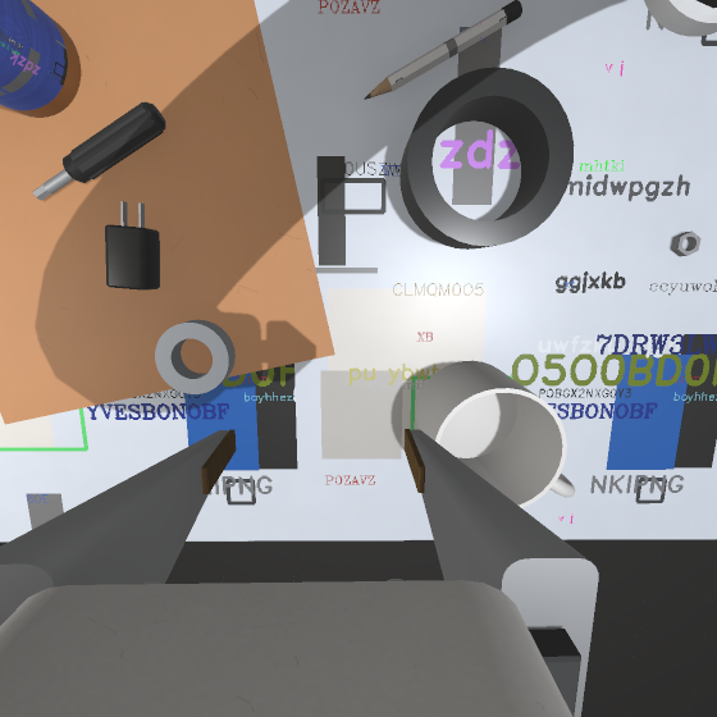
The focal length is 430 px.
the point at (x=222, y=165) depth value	0.325 metres
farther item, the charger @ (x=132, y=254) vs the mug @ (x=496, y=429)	the mug
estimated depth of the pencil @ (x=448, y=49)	0.302 metres
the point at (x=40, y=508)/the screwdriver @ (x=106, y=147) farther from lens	the point at (x=40, y=508)
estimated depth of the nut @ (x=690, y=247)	0.336 metres
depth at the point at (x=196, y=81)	0.313 metres
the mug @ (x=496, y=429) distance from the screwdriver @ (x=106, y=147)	0.363 metres
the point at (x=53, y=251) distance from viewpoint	0.336 metres
